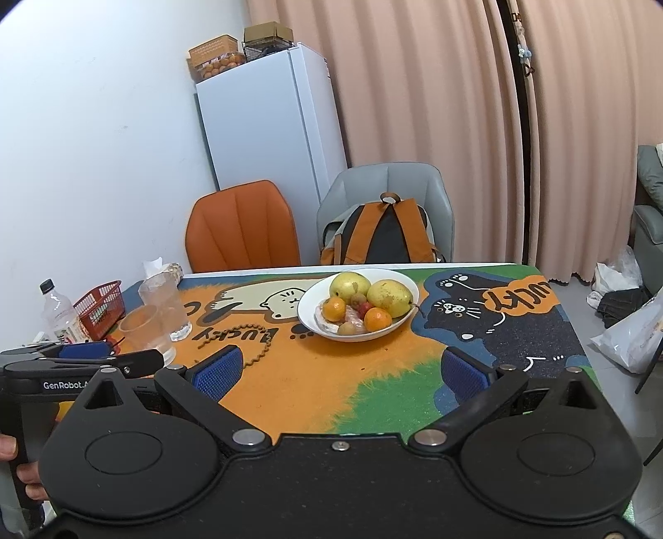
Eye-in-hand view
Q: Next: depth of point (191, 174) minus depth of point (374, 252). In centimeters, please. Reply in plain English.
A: Along the optical axis, point (191, 174) is offset behind point (374, 252) by 31.3cm.
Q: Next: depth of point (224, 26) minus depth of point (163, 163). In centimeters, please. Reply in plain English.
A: Along the optical axis, point (224, 26) is offset behind point (163, 163) by 22.4cm.
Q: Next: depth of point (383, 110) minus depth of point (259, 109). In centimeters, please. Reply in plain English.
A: Along the optical axis, point (383, 110) is offset behind point (259, 109) by 32.9cm.
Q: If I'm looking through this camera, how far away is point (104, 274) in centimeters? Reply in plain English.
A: Point (104, 274) is at a depth of 80.0cm.
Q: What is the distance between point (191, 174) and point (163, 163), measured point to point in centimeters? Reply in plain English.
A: A string stretched from point (191, 174) to point (163, 163) would measure 17.7cm.
